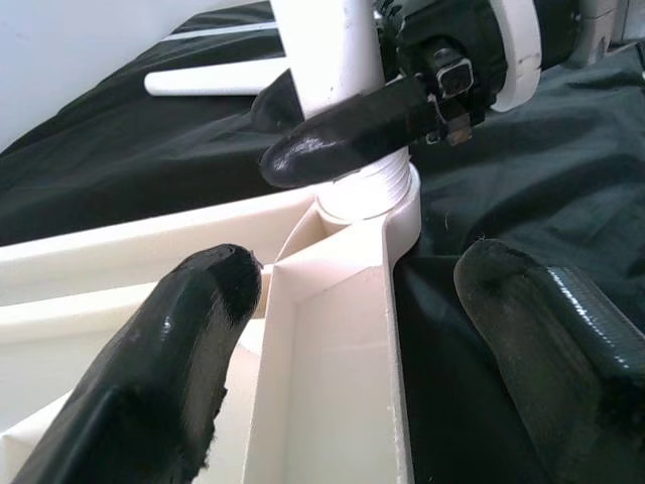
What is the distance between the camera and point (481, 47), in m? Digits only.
0.144
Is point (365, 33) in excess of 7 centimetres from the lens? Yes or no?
Yes.
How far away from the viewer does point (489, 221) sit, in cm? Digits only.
25.8
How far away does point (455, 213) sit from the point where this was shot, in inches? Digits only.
10.7
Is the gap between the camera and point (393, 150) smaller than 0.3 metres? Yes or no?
Yes.
